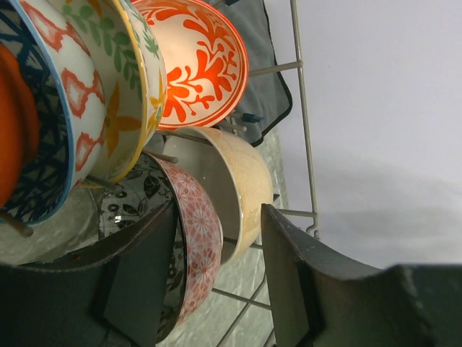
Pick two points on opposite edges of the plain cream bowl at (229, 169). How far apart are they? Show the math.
Real size ≈ 9.3 cm
Edge pixels: (198, 127), (255, 237)
Apparent size = √((255 − 198)² + (237 − 127)²) = 124 px
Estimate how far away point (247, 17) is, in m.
0.46
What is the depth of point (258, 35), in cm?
48.9
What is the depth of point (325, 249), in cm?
8.8
